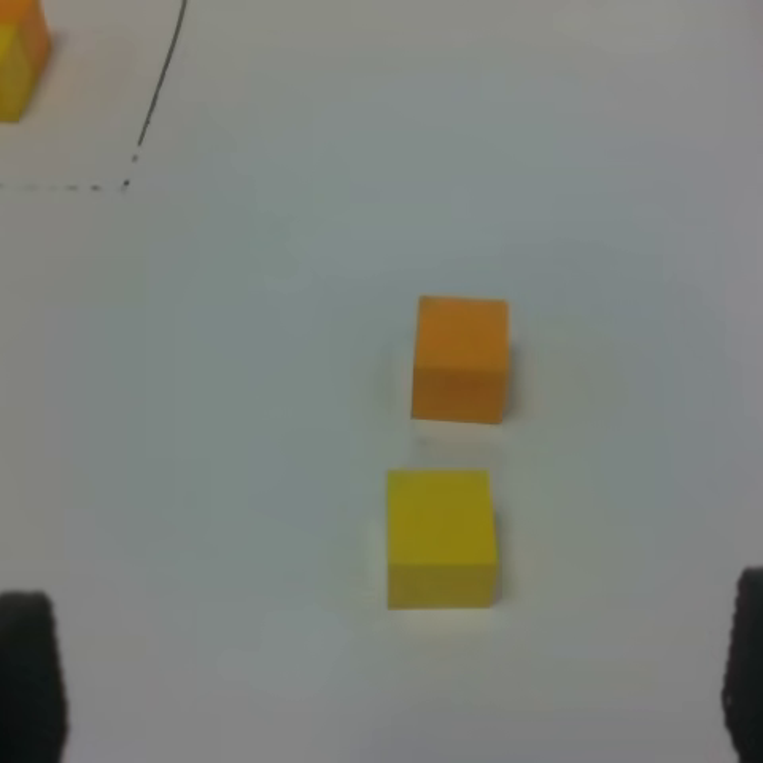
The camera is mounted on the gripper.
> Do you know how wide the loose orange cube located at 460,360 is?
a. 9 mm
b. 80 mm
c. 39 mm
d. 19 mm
c
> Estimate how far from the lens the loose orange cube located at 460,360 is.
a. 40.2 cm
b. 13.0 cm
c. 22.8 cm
a
